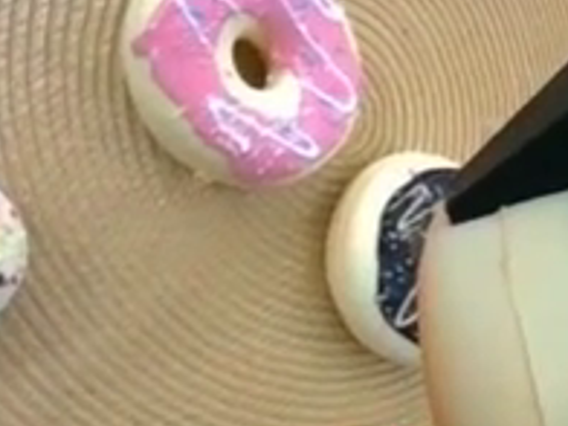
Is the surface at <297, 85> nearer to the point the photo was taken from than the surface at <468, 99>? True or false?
True.
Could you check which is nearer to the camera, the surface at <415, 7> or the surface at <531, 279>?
The surface at <531, 279>.
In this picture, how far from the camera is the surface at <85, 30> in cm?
Around 32.6 cm.
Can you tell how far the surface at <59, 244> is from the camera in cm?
Around 31.7 cm.
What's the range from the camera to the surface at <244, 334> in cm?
Around 34.6 cm.
